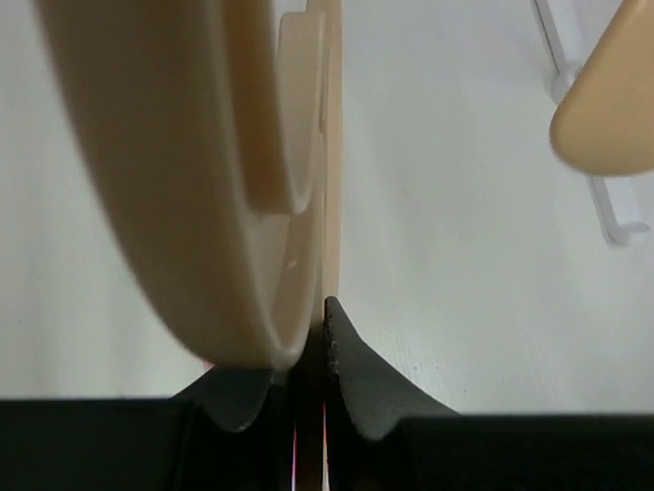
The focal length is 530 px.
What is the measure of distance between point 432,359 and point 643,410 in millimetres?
221

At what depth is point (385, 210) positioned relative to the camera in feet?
1.742

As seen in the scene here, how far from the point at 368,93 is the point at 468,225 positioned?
0.176 metres

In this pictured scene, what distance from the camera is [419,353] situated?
498mm

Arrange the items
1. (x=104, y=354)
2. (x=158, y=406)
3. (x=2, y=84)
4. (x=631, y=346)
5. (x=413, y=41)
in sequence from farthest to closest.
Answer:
(x=413, y=41) > (x=631, y=346) > (x=2, y=84) > (x=104, y=354) > (x=158, y=406)

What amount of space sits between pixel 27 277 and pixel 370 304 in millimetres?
310

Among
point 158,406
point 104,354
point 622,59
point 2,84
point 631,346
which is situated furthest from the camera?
point 631,346

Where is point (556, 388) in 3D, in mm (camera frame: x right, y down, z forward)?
(221, 138, 515)

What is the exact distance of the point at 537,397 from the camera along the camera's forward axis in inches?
20.04

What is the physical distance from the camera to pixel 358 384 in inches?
3.39

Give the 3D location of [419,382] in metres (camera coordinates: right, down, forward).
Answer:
(0.085, 0.127, 0.491)

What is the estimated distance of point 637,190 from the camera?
59.6cm

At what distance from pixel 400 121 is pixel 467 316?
21.4 centimetres

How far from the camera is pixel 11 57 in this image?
0.499 meters

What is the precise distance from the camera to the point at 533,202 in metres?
0.566

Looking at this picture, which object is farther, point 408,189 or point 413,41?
point 413,41

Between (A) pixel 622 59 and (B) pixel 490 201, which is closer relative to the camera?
(A) pixel 622 59

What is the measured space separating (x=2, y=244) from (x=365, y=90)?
385 mm

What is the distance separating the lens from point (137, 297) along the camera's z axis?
46.2 cm

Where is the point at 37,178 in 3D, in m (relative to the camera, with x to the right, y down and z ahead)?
(-0.269, -0.062, 0.473)

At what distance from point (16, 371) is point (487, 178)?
48.5 cm

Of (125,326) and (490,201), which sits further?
(490,201)

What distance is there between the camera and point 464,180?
557mm
